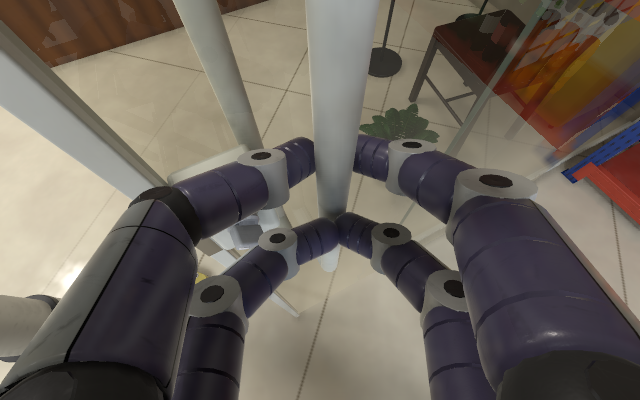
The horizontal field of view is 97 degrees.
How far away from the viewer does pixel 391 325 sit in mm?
1201

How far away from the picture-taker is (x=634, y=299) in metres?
1.229

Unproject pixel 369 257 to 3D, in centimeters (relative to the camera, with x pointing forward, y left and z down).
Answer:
(19.2, -3.4, 3.9)

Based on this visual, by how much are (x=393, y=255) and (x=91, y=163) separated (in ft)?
0.568

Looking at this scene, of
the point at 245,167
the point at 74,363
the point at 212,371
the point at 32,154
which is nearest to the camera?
the point at 74,363

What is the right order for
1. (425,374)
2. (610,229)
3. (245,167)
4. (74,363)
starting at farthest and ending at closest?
(610,229) > (425,374) > (245,167) > (74,363)

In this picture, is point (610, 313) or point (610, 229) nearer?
point (610, 313)

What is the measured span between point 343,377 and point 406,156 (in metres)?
1.216

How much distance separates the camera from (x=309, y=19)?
0.091 m

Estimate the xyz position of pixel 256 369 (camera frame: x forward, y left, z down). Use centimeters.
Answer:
(113.9, 25.6, 68.3)

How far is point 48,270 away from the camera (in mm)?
1332

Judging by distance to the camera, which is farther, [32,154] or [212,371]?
[32,154]

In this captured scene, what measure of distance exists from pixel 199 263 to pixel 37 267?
77.0 centimetres

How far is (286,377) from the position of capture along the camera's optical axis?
112.5 cm

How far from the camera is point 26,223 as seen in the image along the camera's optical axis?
1440 millimetres

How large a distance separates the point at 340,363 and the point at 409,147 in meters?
1.207

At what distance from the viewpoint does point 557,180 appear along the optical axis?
1.494 m

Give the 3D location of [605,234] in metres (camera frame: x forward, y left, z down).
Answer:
(1.360, -1.373, 0.166)

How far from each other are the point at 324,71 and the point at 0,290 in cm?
194.4

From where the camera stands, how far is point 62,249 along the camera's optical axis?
1376 millimetres

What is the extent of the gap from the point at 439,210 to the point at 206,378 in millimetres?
116

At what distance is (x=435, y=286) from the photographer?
5.59 inches

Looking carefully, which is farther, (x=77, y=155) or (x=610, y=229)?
(x=610, y=229)
